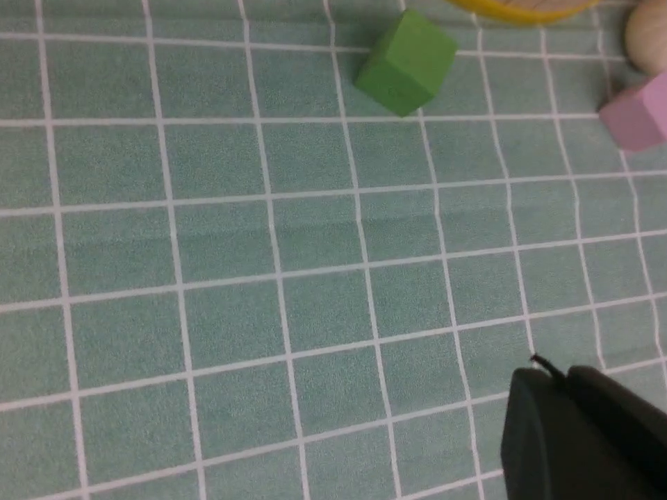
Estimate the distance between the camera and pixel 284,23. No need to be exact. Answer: Approximately 13 inches.
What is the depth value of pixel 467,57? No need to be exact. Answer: Approximately 15 inches.
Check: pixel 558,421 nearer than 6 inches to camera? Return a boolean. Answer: True
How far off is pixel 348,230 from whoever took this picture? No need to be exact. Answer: Approximately 13 inches.
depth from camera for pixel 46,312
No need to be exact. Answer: Approximately 10 inches.
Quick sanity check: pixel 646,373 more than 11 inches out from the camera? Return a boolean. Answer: True
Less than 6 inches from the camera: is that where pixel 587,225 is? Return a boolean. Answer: False
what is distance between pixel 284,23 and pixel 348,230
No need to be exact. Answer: Approximately 4 inches.
